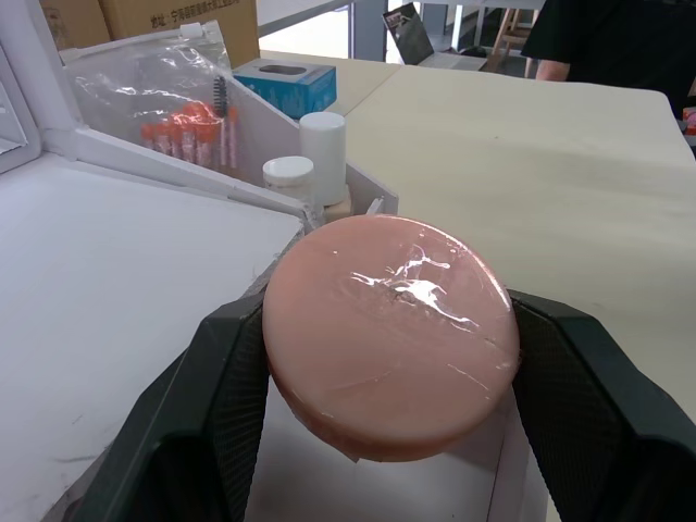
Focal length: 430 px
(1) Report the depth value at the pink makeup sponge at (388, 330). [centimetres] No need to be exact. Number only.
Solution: 8
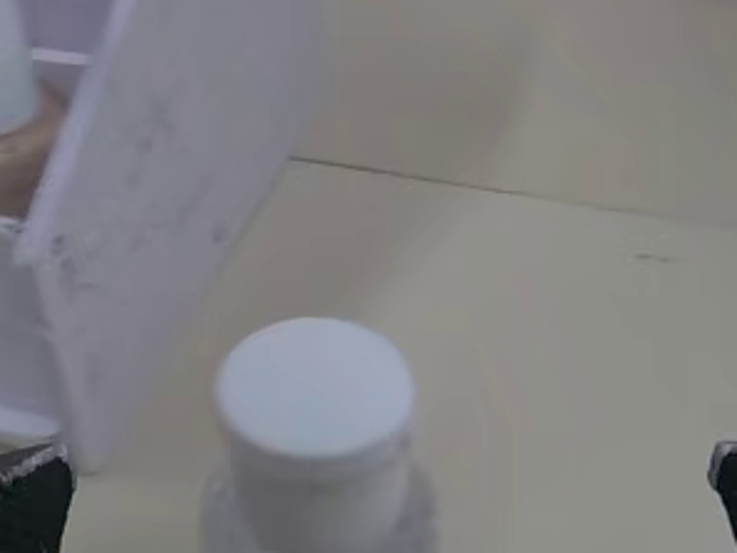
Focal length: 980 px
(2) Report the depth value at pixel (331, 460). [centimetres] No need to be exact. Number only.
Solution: 11
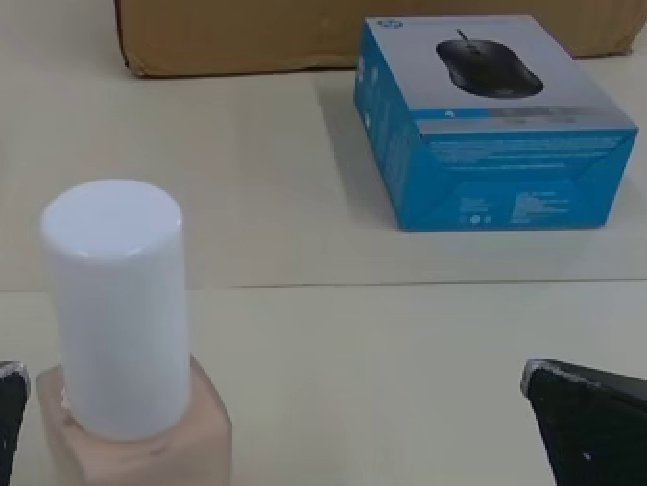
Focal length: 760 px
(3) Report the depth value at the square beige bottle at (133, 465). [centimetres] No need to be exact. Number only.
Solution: 14
